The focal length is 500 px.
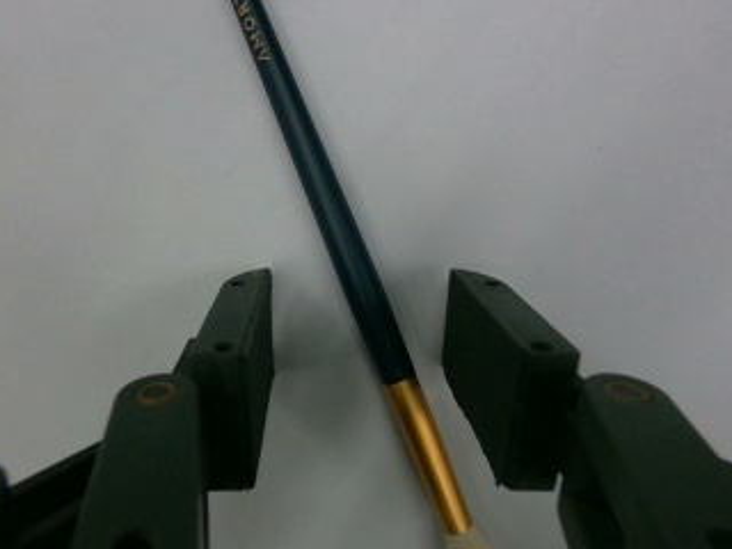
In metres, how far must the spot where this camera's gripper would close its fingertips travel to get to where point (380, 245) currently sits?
0.015

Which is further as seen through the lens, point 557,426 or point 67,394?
point 67,394

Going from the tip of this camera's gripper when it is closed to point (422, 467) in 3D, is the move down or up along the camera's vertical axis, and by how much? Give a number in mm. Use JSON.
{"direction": "down", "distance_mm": 34}

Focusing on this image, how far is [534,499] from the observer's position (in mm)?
115

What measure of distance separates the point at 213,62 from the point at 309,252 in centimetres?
4.5

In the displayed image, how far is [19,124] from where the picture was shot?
9.9cm

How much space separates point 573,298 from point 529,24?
0.197 ft

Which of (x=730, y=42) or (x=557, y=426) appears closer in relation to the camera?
(x=557, y=426)

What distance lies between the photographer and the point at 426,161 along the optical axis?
0.109m

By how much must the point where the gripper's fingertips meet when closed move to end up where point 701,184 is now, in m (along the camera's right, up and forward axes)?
(0.074, 0.027, 0.001)

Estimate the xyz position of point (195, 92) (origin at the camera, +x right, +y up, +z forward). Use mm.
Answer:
(-36, 39, 103)

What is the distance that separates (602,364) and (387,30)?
0.087 meters

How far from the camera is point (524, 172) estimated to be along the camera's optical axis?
111mm

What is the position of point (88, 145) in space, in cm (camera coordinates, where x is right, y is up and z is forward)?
(-6.0, 2.8, 10.1)

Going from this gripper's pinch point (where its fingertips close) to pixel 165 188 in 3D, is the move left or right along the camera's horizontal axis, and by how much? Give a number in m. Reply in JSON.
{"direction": "left", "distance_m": 0.042}

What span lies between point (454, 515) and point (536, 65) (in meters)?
0.098

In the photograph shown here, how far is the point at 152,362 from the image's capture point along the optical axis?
4.13 inches

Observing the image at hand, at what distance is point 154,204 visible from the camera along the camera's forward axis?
10.3cm

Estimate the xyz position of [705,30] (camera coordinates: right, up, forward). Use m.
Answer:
(0.073, 0.052, 0.113)

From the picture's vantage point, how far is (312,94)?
106 millimetres

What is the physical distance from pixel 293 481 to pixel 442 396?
38mm

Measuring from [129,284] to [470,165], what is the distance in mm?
78

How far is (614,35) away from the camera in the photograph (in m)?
0.111

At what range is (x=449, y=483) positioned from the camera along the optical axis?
108mm
